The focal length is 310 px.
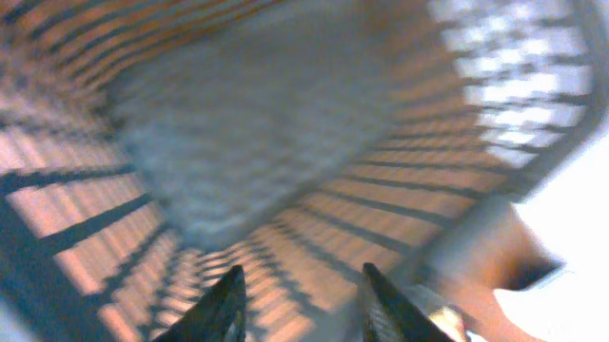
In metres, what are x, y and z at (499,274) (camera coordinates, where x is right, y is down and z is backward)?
(0.354, 0.188, -0.559)

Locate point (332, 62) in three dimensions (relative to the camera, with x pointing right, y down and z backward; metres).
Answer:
(0.034, -0.139, -0.392)

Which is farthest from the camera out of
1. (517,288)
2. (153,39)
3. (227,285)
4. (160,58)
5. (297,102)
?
(517,288)

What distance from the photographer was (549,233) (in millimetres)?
588

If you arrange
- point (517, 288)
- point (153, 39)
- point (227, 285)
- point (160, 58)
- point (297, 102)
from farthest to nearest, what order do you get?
1. point (517, 288)
2. point (297, 102)
3. point (160, 58)
4. point (153, 39)
5. point (227, 285)

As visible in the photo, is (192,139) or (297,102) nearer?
(192,139)

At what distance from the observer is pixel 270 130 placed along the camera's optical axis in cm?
36.8

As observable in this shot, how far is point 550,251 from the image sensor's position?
60.1cm

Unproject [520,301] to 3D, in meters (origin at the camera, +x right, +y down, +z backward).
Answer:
(0.384, 0.234, -0.547)

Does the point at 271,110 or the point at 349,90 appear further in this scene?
the point at 349,90

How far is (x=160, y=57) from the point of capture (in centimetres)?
32.4

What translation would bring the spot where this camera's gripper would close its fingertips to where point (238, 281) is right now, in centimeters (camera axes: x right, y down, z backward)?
(-1.7, -0.4, 1.2)

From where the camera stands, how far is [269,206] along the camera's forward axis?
0.368 meters

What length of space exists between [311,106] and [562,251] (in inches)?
22.46

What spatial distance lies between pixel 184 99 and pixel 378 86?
24.4cm

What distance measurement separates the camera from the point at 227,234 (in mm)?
351

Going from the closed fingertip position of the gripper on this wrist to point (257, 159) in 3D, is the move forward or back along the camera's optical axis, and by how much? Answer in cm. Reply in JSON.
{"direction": "forward", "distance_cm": 26.9}

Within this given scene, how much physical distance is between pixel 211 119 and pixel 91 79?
11.5cm

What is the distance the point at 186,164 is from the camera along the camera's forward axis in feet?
1.112

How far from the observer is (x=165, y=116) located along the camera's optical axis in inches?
13.02

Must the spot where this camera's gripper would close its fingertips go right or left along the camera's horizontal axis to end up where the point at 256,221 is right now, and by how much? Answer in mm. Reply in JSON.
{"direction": "left", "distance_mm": 56}

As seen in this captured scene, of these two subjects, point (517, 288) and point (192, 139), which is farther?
point (517, 288)

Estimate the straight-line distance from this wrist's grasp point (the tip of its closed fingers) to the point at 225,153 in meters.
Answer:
0.278

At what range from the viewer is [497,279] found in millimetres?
557

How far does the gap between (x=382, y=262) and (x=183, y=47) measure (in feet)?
0.983

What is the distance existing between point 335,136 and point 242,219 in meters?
0.155

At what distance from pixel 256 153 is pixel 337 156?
103 millimetres
